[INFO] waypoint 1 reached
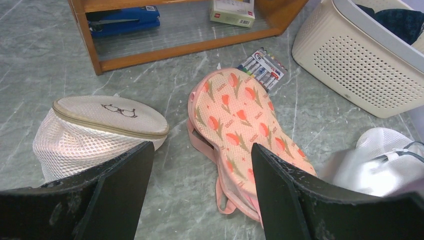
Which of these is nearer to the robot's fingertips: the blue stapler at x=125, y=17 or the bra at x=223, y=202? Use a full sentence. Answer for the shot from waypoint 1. Out of the blue stapler at x=125, y=17 and the bra at x=223, y=202, the TCP is closer to the bra.
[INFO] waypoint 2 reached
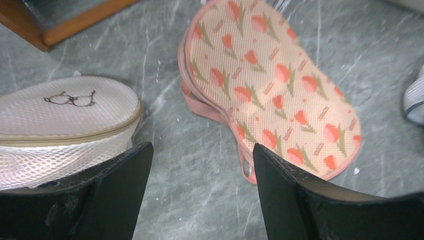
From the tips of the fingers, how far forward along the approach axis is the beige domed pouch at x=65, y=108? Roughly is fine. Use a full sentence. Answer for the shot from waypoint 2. The approach depth from the fingertips to the beige domed pouch at x=65, y=108 is about 8 cm.
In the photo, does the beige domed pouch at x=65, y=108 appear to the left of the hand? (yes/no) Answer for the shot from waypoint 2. Yes
